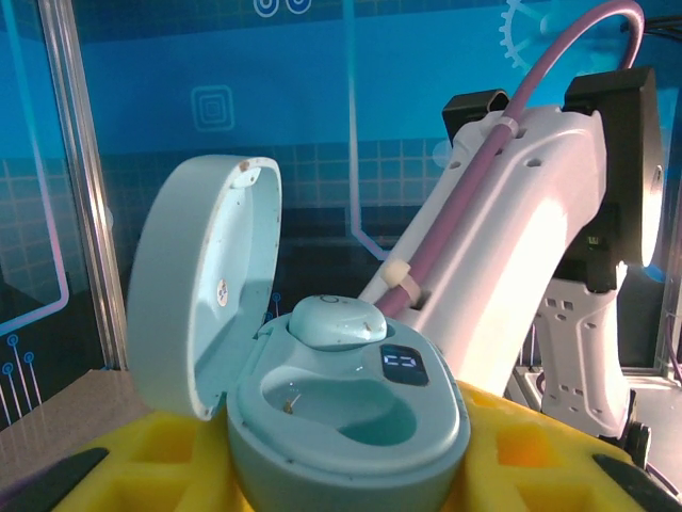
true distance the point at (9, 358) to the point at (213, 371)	763 mm
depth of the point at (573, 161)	173 mm
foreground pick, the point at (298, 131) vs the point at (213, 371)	the point at (213, 371)
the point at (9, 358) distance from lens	639 mm
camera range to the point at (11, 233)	643 mm
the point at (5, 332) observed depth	634 mm
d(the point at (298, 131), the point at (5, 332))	560 mm
